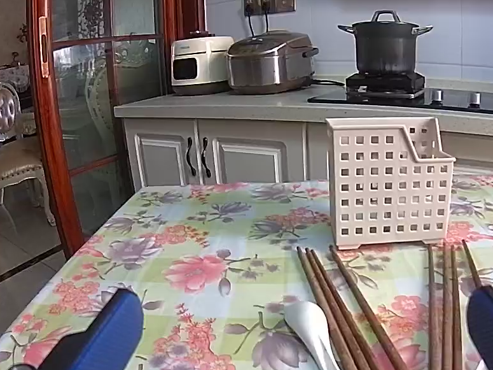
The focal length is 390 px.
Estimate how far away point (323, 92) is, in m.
1.252
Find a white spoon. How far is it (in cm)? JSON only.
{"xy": [305, 318], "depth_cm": 33.0}
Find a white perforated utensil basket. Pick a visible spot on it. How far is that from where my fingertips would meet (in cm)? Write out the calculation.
Where the fingertips would meet: pixel (304, 284), depth: about 13.1 cm
White perforated utensil basket: pixel (389, 169), depth: about 44.5 cm
Forward = object depth - fingertip depth = 44.5 - 13.1 = 31.4 cm
Right of the fingertips: about 9.8 cm
Down from the fingertips: about -5.0 cm
Total distance = sqrt(forward^2 + right^2 + down^2) = sqrt(31.4^2 + 9.8^2 + (-5.0)^2) = 33.3 cm
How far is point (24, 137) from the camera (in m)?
2.831
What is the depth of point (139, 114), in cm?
129.8
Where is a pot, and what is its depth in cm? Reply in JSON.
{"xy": [386, 45], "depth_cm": 108.7}
